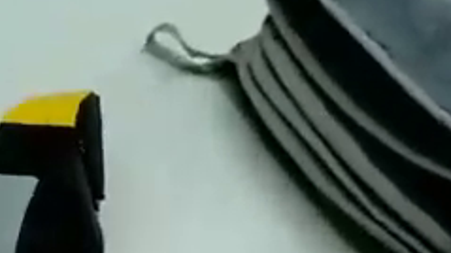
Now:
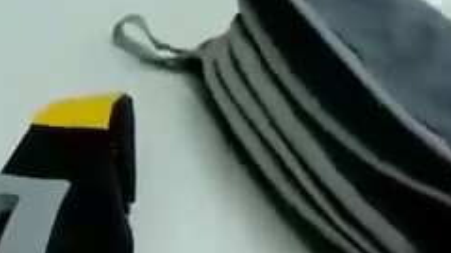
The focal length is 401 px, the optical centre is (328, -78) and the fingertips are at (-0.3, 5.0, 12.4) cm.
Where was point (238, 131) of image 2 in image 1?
[275, 131]
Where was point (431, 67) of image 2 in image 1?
out of view
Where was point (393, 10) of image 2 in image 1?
[417, 4]
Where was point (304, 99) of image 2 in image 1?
[338, 96]
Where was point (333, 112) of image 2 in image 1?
[366, 108]
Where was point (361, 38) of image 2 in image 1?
[389, 34]
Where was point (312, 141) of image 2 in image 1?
[348, 138]
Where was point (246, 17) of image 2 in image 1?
[276, 19]
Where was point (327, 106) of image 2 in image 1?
[360, 103]
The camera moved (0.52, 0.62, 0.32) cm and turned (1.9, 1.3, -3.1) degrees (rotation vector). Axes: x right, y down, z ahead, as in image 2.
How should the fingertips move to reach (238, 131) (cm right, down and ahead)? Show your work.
Same point in image 1: (275, 131)
Lens distortion: too large to triangulate
Estimated depth ≈ 15.1 cm
Right of the camera ≈ -3.8 cm
Down from the camera ≈ 8.9 cm
From the fingertips = (right, down, depth) - fingertips = (-3.8, 8.9, 15.1) - (-0.3, 5.0, 12.4) = (-3.5, 3.9, 2.7) cm
Between the fingers? no
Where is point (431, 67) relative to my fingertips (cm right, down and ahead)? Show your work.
Same point in image 1: out of view, so can't triangulate
Estimated depth ≈ 16.1 cm
Right of the camera ≈ 4.4 cm
Down from the camera ≈ 6.2 cm
From the fingertips = (right, down, depth) - fingertips = (4.4, 6.2, 16.1) - (-0.3, 5.0, 12.4) = (4.7, 1.2, 3.7) cm
Between the fingers? no
